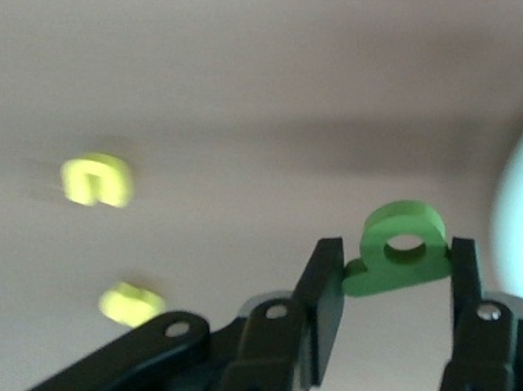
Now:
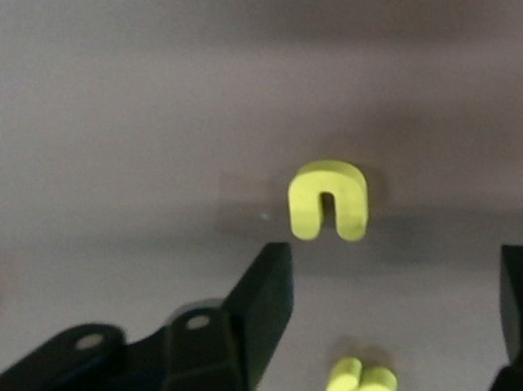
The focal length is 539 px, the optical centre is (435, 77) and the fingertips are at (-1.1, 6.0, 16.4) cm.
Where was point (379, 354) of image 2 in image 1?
[142, 279]
